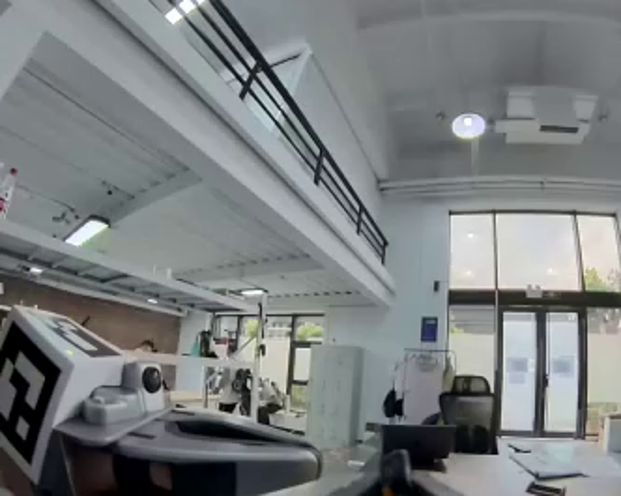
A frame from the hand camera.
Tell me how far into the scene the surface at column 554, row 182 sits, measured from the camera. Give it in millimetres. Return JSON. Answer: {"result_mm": 3804}
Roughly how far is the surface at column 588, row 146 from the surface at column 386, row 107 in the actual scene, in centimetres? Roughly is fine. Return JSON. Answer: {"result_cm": 377}
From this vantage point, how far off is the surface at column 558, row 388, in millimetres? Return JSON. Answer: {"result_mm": 2890}
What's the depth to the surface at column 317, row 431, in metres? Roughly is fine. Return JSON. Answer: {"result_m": 4.02}
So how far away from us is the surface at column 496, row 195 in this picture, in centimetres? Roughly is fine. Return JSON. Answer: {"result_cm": 450}
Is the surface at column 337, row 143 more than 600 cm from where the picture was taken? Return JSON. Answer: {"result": false}
